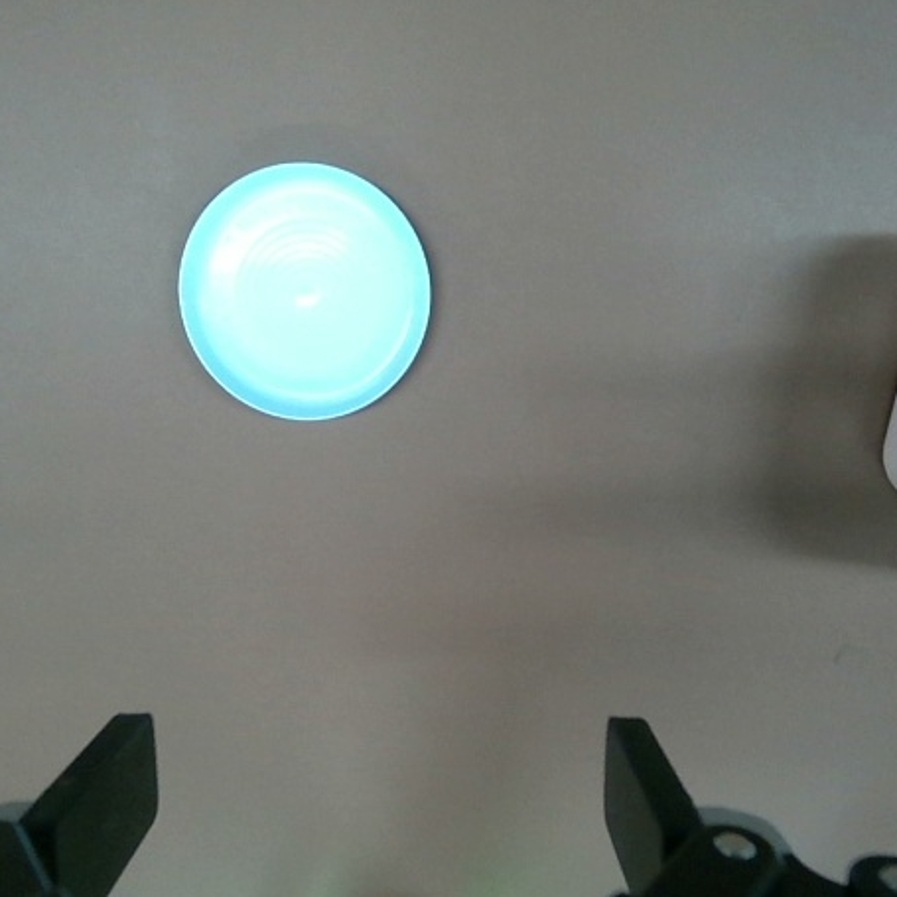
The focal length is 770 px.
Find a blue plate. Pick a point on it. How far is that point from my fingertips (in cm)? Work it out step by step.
Where the fingertips would meet: at (380, 760), depth ≈ 16.4 cm
Blue plate: at (306, 280), depth ≈ 57.5 cm
Ahead = object depth - fingertip depth = 57.5 - 16.4 = 41.1 cm
Right of the fingertips ≈ -8.1 cm
Down from the fingertips ≈ -20.6 cm
Distance = √(ahead² + right² + down²) = √(41.1² + (-8.1)² + (-20.6)²) = 46.7 cm
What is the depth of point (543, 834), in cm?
68.1
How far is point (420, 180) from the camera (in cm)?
56.5
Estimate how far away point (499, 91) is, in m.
0.55
